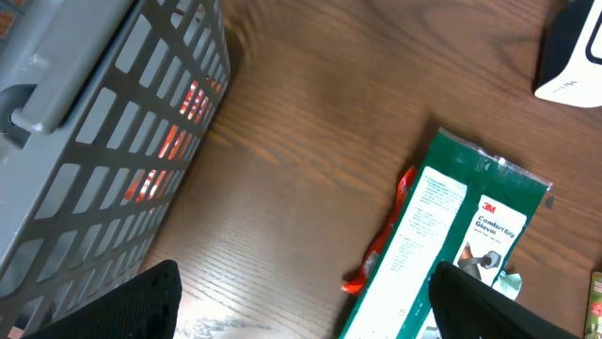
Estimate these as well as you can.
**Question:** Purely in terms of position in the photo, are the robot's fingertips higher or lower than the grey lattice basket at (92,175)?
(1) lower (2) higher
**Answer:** (1)

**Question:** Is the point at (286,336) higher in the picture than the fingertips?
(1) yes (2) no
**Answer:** (2)

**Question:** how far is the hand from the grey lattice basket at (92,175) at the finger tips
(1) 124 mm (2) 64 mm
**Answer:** (1)

